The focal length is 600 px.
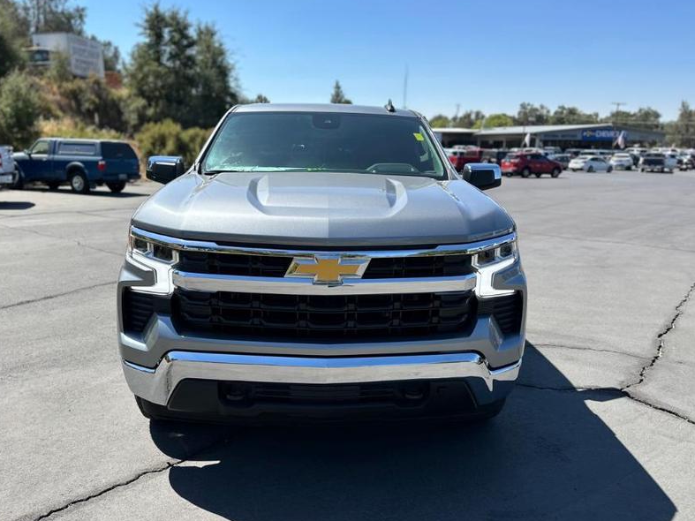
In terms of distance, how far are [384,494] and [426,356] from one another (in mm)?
793

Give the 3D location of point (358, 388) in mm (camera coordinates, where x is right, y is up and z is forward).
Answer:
(52, -589, 2731)

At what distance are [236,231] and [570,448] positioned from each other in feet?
7.74

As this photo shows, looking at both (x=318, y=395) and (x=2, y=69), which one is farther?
(x=2, y=69)

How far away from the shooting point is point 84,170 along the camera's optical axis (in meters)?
20.4

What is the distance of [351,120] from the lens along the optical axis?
4731 mm

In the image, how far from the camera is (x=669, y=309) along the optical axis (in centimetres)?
676

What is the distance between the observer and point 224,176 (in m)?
3.73

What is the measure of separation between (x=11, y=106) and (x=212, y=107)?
2556cm

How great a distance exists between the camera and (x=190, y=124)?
1884 inches

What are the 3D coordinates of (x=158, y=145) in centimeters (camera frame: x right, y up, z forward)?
(-997, 608, 3147)

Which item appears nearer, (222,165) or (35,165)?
(222,165)

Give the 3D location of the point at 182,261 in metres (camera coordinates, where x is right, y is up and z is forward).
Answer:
(-0.77, -0.01, 2.77)

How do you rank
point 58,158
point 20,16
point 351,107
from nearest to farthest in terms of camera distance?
point 351,107
point 58,158
point 20,16

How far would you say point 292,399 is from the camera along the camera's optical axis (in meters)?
2.74

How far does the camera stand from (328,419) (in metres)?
2.76

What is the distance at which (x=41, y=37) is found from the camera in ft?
191

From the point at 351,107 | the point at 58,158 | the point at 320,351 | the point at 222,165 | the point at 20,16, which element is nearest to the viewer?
the point at 320,351

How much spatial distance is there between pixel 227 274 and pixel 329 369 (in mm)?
635

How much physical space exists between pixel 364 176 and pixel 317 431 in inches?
63.9

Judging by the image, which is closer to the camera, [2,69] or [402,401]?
[402,401]

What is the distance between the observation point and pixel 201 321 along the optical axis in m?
2.78

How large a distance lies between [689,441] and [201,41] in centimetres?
5211
